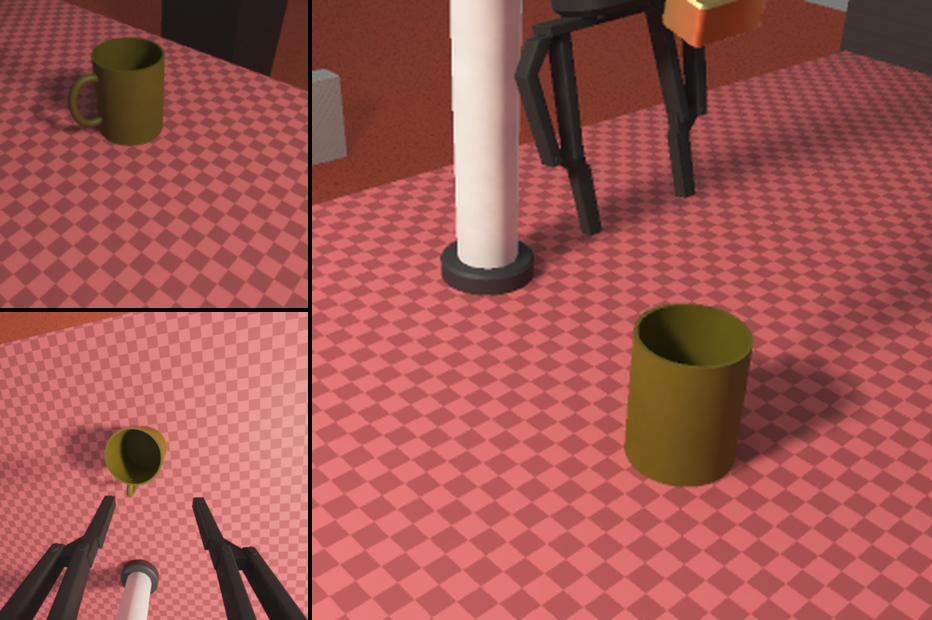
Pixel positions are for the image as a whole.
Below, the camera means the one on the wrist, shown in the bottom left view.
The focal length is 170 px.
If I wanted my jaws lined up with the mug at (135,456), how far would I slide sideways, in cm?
It comes to 3.9 cm left.
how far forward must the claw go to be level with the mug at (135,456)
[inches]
7.7 in more.
